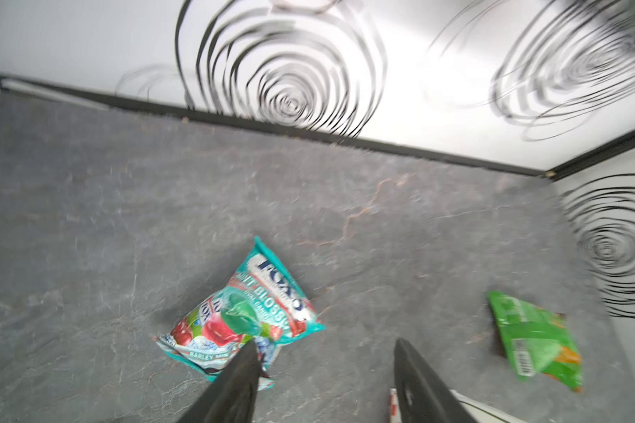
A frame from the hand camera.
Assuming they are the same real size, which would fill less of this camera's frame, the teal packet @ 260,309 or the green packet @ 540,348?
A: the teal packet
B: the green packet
B: the green packet

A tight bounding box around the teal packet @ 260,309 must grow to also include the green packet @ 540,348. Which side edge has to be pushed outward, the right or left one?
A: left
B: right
B: right

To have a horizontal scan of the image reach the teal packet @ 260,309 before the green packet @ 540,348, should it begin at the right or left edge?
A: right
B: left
B: left

